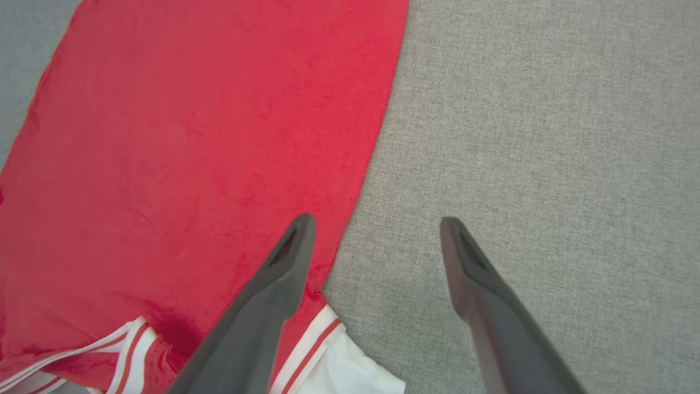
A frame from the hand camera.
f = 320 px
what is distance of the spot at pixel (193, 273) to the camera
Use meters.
0.221 meters

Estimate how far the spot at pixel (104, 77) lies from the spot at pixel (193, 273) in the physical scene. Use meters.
0.190 meters

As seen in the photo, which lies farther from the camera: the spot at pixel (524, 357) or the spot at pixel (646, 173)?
The spot at pixel (646, 173)

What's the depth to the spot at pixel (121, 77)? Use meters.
0.265 meters

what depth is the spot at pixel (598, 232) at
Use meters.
0.183 meters

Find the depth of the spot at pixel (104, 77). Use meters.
0.269 meters

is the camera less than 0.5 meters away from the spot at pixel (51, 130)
Yes

